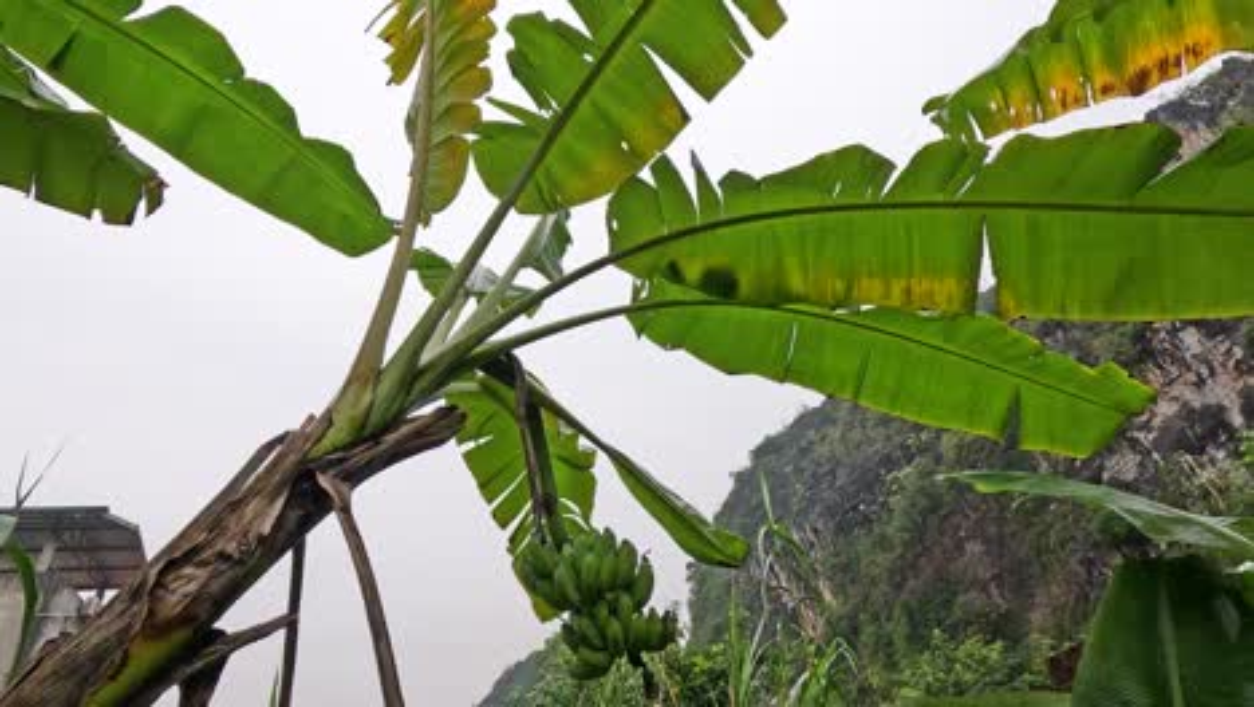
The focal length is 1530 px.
Distance of the bunch of green banana at [598, 598] from the lens? Roughly is fine.
Approximately 3.7m.
How far from the camera would you say the banana leaf midrib at [791, 311] is? Roughly is fine.
About 4.7m.
Let me know the depth of the green banana leaf at [904, 368]. Roughly is fine.
4.8m or so.
Quick one: is the bunch of green banana at [598, 598] under 0.1m wide?
no
Between the bunch of green banana at [598, 598] and the banana leaf midrib at [791, 311], how far is it? Roughly is fine.
Roughly 1.4m in a straight line.
